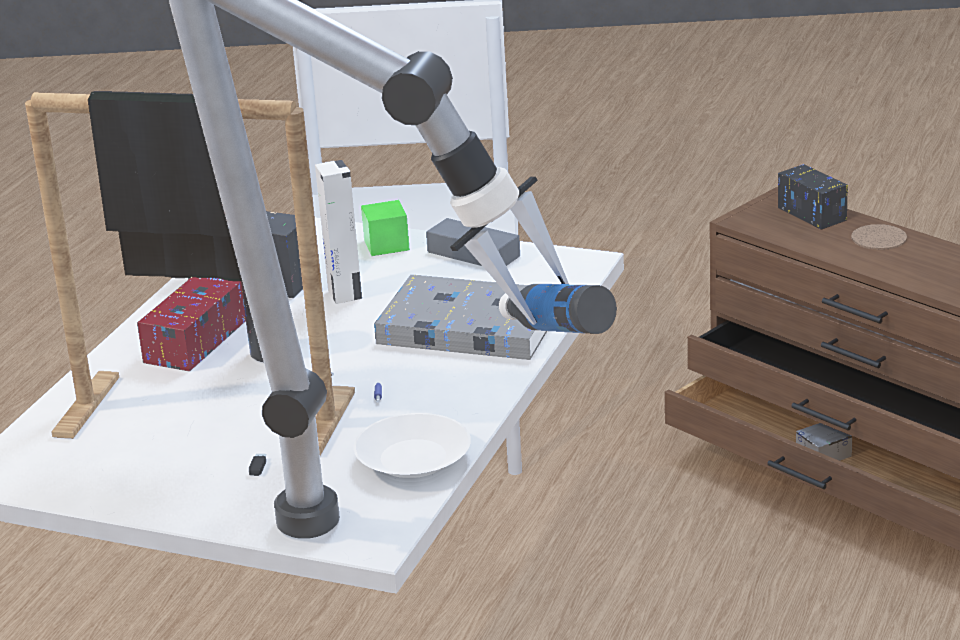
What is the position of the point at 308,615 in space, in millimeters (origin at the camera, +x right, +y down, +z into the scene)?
(-310, 535, 3755)

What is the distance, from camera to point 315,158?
4.229 metres

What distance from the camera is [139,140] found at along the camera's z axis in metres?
2.518

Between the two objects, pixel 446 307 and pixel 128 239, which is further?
pixel 446 307

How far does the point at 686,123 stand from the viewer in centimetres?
566.7

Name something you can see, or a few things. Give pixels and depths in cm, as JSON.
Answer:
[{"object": "box", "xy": [191, 323], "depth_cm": 280.1}, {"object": "plate", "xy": [412, 444], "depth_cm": 260.7}]

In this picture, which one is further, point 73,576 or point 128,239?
point 73,576

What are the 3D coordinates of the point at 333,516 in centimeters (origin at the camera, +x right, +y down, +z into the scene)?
(-17.2, 23.1, 244.4)

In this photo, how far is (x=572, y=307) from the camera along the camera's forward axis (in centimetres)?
216.5

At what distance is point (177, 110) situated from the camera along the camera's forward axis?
2488 mm

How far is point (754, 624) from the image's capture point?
365.4 centimetres

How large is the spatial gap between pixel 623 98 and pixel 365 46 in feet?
12.394

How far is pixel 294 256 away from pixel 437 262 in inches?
8.80

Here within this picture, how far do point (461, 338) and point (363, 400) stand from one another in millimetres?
174

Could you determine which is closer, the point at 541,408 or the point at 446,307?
the point at 446,307

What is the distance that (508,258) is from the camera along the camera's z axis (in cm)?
304.2

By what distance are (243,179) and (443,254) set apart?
85.6 centimetres

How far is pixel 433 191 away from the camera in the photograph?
424.9 cm
